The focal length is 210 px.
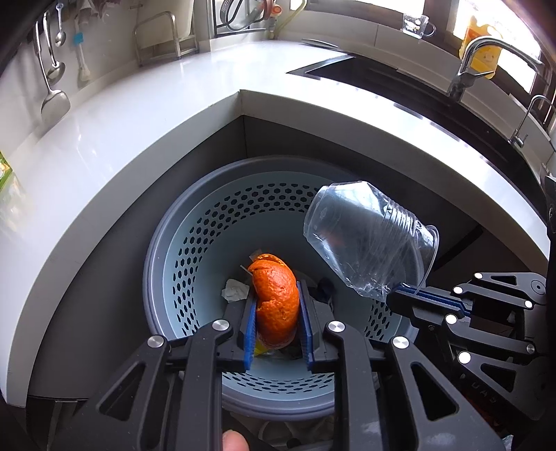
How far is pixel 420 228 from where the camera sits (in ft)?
0.406

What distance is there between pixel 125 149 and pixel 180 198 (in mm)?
80

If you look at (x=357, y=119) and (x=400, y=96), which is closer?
(x=357, y=119)

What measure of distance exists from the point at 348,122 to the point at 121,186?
0.220m

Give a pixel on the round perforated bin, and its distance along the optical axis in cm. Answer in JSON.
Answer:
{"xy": [195, 243], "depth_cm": 24.3}

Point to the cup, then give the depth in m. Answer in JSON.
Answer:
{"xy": [368, 239], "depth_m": 0.131}

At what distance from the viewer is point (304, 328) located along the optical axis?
0.083 m

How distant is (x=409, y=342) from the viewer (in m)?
0.063

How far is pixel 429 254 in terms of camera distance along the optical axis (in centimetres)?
11.8

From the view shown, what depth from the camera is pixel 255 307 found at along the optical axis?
9.4cm

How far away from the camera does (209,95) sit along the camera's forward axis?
20.4 centimetres

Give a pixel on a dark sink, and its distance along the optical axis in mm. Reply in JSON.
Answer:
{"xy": [400, 80], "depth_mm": 411}

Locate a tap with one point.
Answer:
(466, 66)

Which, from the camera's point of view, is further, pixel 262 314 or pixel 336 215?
pixel 336 215

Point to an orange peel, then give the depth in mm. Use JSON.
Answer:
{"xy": [276, 305], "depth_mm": 92}

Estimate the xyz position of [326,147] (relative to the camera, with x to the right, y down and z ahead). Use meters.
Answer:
(0.057, -0.098, 0.230)

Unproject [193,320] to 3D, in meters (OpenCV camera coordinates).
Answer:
(-0.096, 0.100, 0.214)

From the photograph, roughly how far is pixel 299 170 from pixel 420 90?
516 mm

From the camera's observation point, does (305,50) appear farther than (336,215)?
Yes

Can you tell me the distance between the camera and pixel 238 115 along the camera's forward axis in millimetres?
237

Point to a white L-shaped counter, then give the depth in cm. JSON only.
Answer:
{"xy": [122, 115], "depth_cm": 19.8}

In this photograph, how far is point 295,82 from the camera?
22.9cm

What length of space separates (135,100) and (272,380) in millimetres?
428
